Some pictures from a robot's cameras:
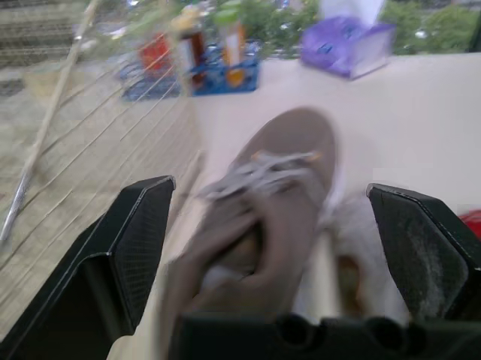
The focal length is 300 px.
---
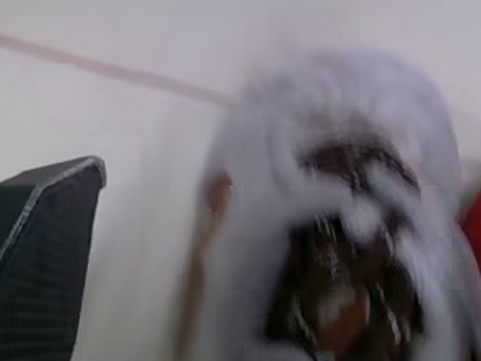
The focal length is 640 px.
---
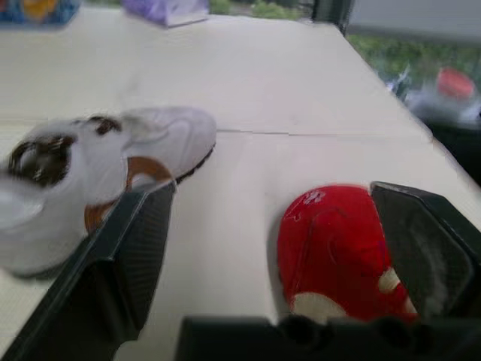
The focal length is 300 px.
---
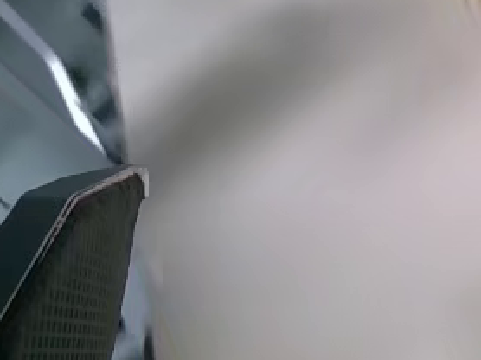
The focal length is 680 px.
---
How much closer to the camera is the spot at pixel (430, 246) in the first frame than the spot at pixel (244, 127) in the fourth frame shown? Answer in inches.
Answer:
11.5 inches
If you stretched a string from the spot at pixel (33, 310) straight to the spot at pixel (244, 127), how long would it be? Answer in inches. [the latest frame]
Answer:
11.7 inches
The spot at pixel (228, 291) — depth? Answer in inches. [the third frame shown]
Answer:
5.3 inches
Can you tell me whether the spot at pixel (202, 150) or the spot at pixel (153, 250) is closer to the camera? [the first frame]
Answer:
the spot at pixel (153, 250)
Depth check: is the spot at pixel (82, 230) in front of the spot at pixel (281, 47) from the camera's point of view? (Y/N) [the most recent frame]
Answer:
Y
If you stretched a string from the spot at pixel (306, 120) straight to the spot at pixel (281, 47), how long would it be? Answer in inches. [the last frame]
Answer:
2.6 inches
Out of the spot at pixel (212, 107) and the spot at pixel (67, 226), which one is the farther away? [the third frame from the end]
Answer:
the spot at pixel (212, 107)
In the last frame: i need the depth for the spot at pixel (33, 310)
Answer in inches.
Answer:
2.7 inches
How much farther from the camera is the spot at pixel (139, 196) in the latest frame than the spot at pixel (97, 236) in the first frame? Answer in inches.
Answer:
1.5 inches
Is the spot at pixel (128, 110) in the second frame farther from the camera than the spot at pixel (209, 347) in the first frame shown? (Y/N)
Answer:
Y
